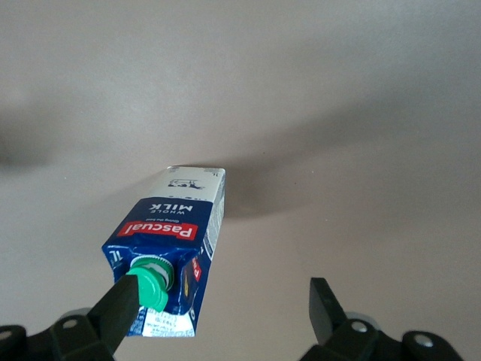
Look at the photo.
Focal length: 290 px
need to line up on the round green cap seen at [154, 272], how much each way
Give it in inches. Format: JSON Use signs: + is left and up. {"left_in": 1.9, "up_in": 0.1}
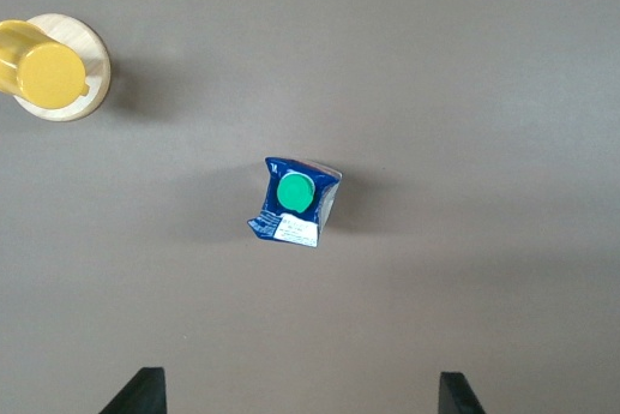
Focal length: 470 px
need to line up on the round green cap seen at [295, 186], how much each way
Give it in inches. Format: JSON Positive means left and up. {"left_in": 0.9, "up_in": 2.8}
